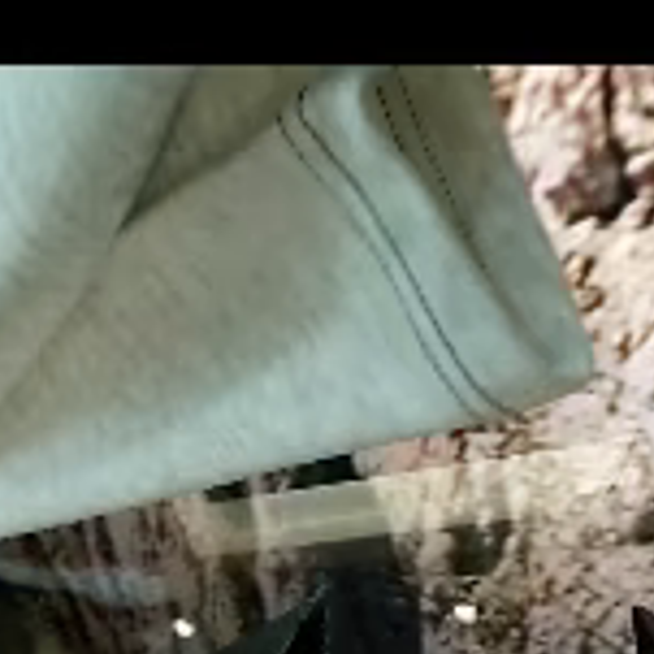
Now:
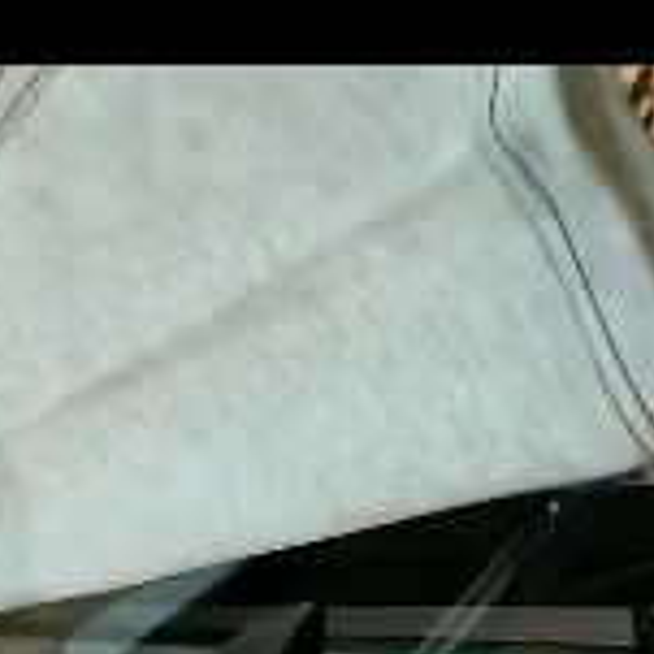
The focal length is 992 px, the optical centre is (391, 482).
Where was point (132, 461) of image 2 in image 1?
out of view
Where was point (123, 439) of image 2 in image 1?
out of view
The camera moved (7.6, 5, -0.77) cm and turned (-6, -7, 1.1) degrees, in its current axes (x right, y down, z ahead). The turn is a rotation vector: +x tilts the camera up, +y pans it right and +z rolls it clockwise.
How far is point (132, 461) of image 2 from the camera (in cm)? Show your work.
Match in image 1: out of view, so can't triangulate
Estimated depth ~ 30.7 cm
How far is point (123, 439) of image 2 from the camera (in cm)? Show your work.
Match in image 1: out of view, so can't triangulate
Estimated depth ~ 30.4 cm
